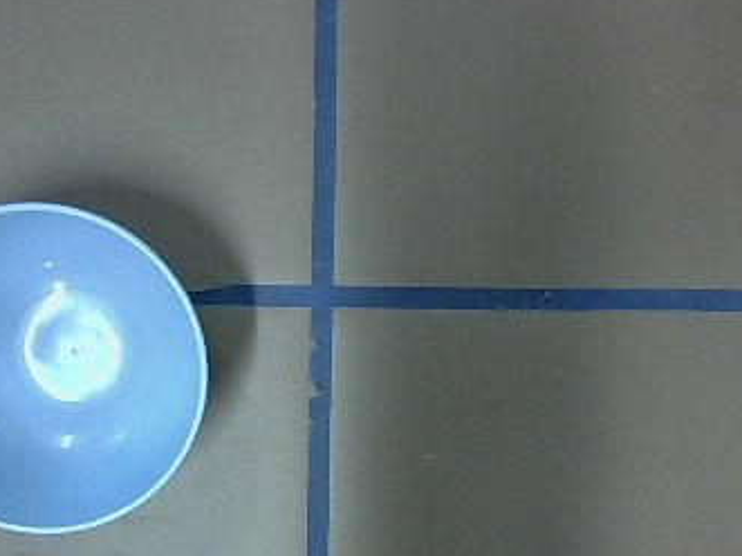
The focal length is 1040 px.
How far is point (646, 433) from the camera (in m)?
0.477
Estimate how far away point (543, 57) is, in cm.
45.2
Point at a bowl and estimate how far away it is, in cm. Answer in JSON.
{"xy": [36, 350], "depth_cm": 47.0}
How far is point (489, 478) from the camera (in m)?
0.480
